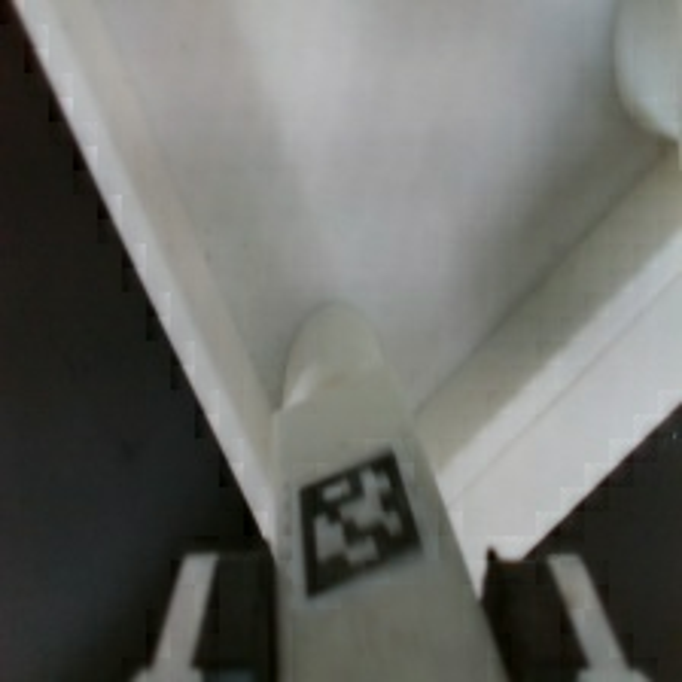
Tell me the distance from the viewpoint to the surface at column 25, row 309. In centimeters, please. about 14.7 centimeters
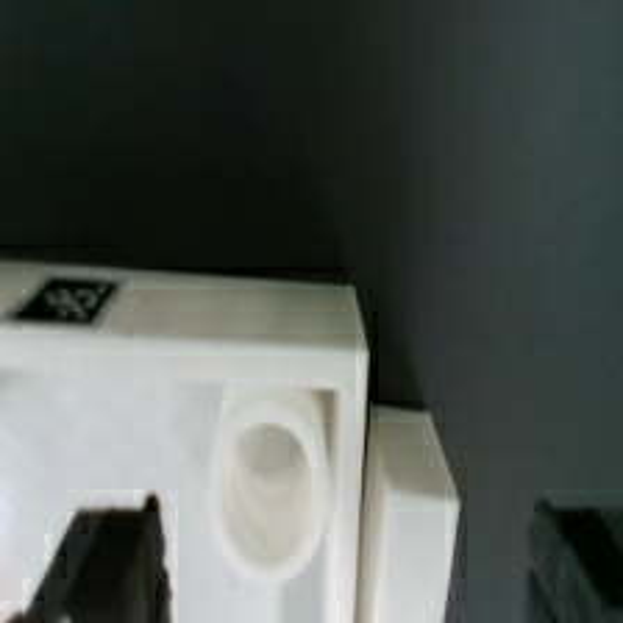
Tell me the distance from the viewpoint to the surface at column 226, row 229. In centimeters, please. about 13.8 centimeters
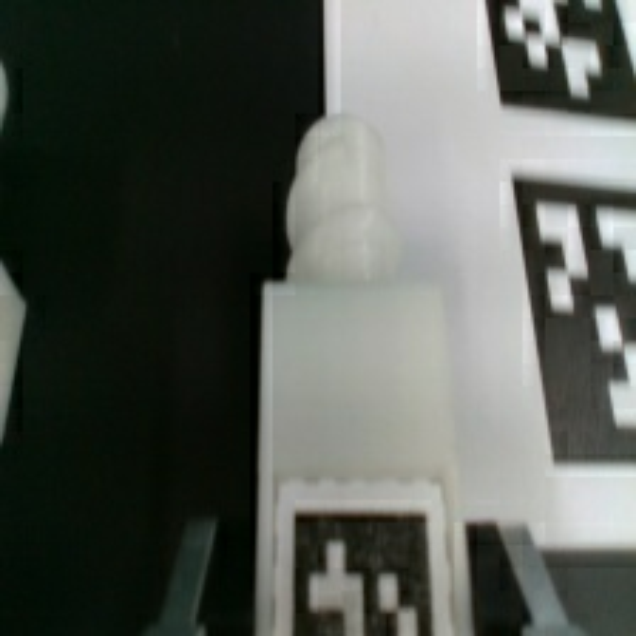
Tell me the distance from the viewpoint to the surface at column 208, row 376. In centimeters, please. about 10.2 centimeters
